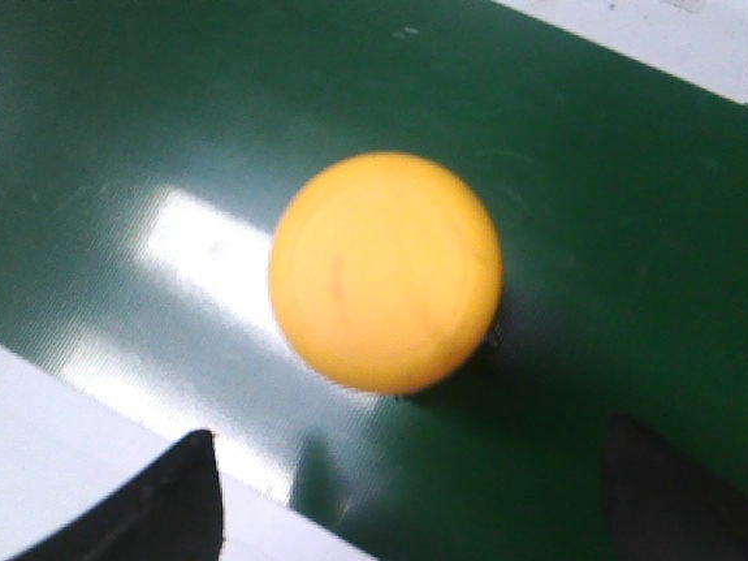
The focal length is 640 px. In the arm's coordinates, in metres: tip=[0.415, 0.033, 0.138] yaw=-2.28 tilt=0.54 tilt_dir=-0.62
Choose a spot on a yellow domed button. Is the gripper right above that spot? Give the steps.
Yellow domed button: pixel (385, 273)
Where the gripper would land: (431, 454)
Offset right in the picture: about -0.005 m
Offset up in the picture: about 0.033 m
Picture right, in the arm's axes = (cos(yaw), sin(yaw)) = (cos(-2.28), sin(-2.28)) = (-0.651, -0.759)
Picture up, in the arm's axes = (-sin(yaw), cos(yaw)) = (0.759, -0.651)
Move = offset right * picture right + offset up * picture up = -0.005 * (-0.651, -0.759) + 0.033 * (0.759, -0.651) = (0.028, -0.018) m
Target = tip + move = (0.415, 0.033) + (0.028, -0.018) = (0.443, 0.015) m
Distance to move = sqrt(0.028^2 + (-0.018)^2) = 0.033 m
Lined up (within 0.02 m)? 0.033 >= 0.02, so no
